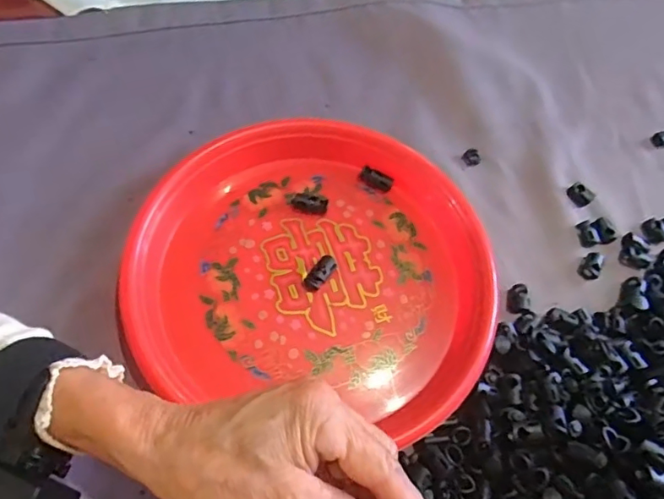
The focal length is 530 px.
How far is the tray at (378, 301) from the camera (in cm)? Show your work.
Endpoints: (117, 282), (497, 282)
Actual size ~ 28.1 cm
Apparent size = 497 - 117 = 380 px
Distance from the camera = focal length * actual size / apparent size = 530 * 28.1 / 380 = 39.2 cm
